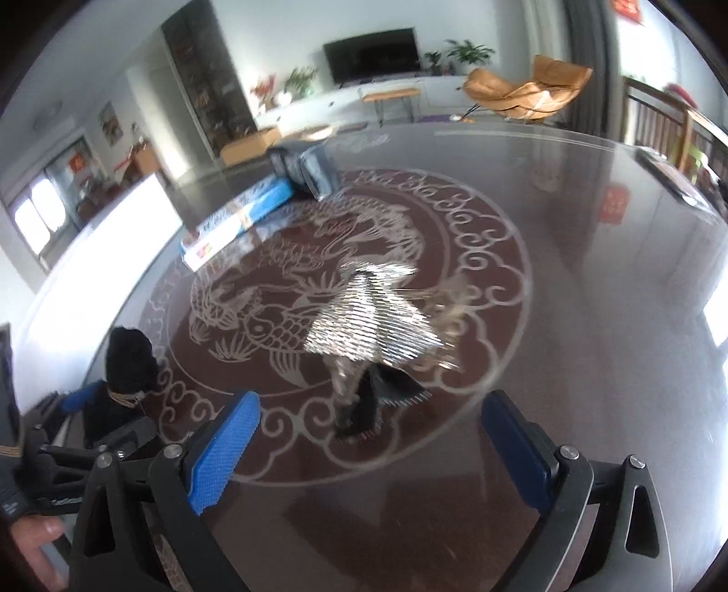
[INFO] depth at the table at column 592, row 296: 5.1 inches
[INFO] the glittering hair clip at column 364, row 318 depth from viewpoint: 3.5 inches
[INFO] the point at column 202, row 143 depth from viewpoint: 107.9 inches
